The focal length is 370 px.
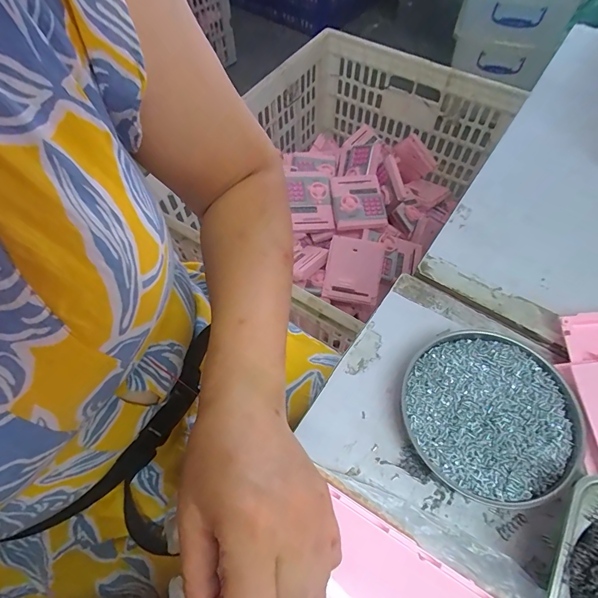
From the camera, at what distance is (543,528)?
26.3 cm

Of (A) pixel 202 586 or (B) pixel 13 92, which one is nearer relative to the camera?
(B) pixel 13 92

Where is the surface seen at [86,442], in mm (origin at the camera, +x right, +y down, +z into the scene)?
(-145, 98, 247)

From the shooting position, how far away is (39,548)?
0.965ft

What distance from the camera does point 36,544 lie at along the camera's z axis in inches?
11.62

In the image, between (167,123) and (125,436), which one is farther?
(167,123)

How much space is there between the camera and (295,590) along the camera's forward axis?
163 millimetres

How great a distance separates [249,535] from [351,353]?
7.93 inches

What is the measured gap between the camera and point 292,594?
0.532 feet

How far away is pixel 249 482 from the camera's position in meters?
0.17

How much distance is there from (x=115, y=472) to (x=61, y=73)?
27.0 centimetres

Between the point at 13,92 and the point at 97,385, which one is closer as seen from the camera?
the point at 13,92

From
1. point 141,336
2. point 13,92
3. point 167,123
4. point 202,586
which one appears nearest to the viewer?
point 13,92

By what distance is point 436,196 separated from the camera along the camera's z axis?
118.7 cm

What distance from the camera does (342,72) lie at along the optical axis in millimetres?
1178

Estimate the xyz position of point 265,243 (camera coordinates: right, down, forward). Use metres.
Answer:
(-0.026, -0.042, 0.290)

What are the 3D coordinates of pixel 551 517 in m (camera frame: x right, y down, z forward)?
(0.188, 0.163, 0.267)

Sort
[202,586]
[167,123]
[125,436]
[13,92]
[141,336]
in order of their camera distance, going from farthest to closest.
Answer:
1. [167,123]
2. [125,436]
3. [141,336]
4. [202,586]
5. [13,92]

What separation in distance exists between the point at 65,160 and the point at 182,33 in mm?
145

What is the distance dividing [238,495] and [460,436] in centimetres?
19.6

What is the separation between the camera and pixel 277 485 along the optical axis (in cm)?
17.7

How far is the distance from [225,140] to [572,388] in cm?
34.2

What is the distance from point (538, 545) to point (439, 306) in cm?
20.3
